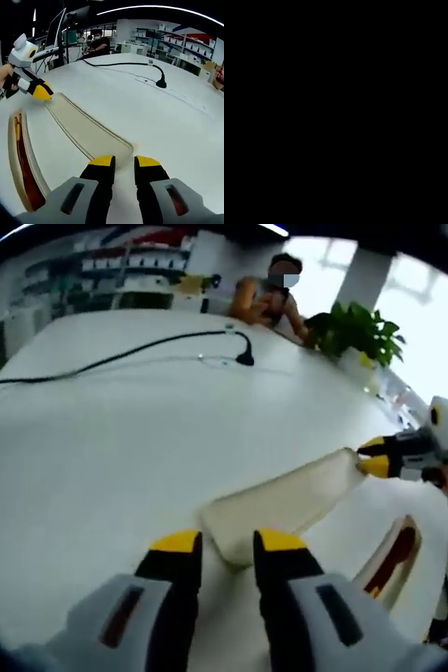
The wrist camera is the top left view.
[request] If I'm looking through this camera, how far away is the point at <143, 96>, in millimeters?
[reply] 239 millimeters
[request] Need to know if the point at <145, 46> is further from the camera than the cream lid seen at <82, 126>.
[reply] Yep
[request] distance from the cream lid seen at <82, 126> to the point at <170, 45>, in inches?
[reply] 195.1 inches
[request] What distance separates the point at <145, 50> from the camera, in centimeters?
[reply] 313.0 centimeters
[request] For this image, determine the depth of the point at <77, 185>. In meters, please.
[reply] 0.055 meters
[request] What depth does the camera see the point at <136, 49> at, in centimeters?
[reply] 277.0 centimeters
